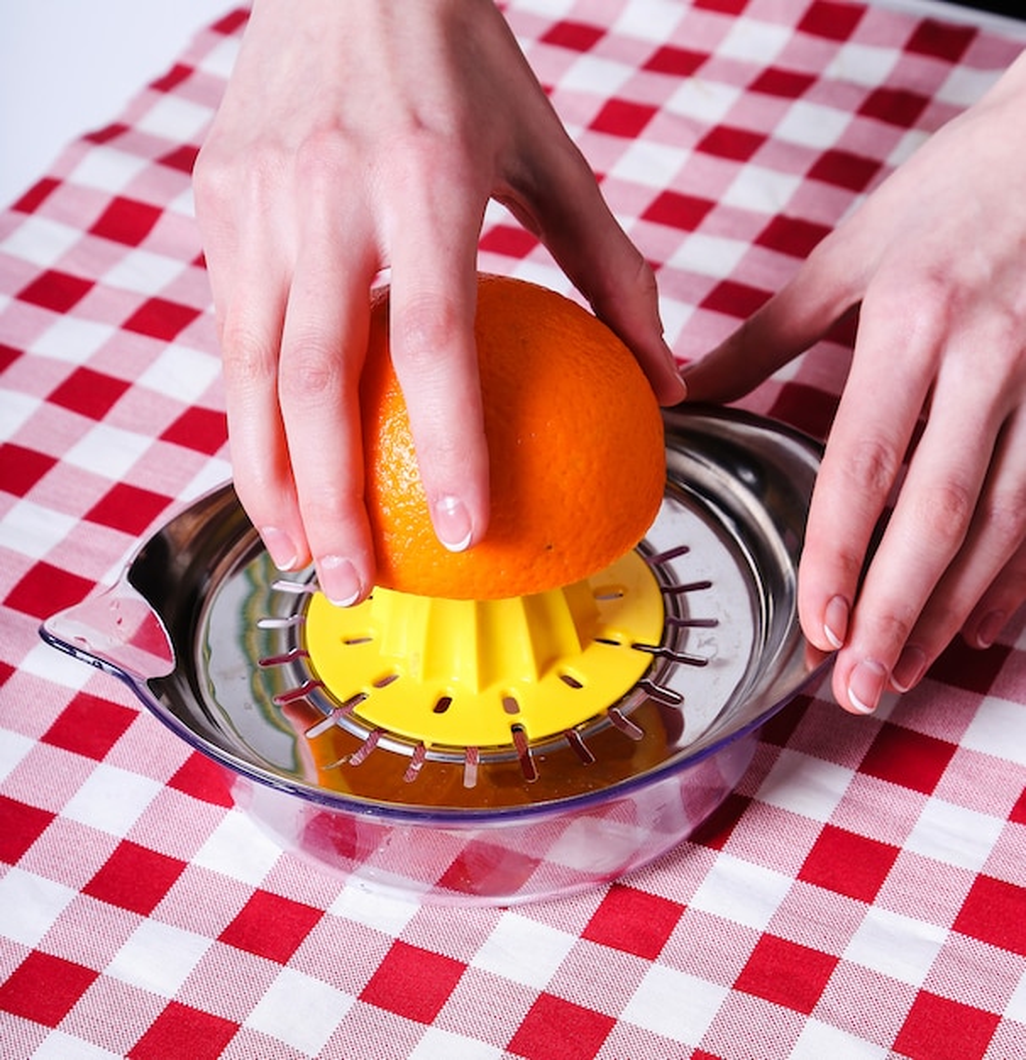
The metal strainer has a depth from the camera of 56 cm.
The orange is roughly 7 cm across.
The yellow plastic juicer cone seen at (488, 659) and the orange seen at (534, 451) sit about 7 cm from each other.
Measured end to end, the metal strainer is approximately 17 cm.
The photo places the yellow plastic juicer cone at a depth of 56 cm.
